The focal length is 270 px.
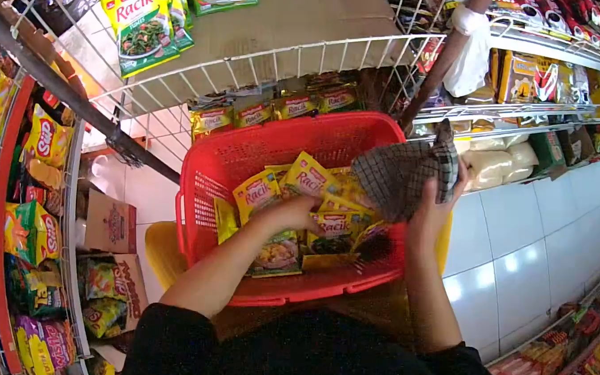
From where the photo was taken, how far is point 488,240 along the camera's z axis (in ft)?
3.310

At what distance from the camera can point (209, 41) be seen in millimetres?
345

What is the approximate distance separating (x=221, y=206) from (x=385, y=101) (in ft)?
1.420

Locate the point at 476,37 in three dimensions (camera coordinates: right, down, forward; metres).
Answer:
(0.201, -0.168, 0.229)

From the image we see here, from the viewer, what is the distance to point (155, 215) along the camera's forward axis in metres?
1.120

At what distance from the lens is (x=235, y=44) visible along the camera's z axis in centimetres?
34.0

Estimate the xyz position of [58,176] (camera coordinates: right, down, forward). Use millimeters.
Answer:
(-764, -21, 612)

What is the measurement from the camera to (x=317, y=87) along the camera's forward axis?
0.648 meters

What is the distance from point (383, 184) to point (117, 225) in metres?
1.019

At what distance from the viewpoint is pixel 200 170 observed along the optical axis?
0.492 metres

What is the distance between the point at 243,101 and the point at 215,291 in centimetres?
46.2

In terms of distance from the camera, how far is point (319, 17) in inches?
13.78

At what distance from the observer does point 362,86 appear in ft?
1.981

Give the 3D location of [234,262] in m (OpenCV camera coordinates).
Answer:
(-0.098, 0.112, 0.392)

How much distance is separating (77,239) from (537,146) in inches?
67.25

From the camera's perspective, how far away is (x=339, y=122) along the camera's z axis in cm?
49.6
